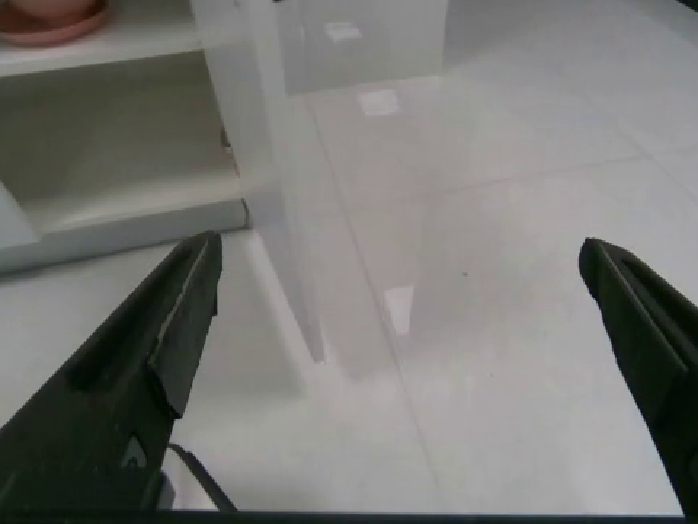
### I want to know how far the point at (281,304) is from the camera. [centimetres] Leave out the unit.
88.8

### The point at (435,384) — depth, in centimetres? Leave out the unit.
76.6

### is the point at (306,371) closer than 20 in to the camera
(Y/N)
N

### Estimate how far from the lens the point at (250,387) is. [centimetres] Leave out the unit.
79.1

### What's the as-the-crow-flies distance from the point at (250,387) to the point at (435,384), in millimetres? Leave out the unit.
303

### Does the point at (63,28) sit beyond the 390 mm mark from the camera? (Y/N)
Y

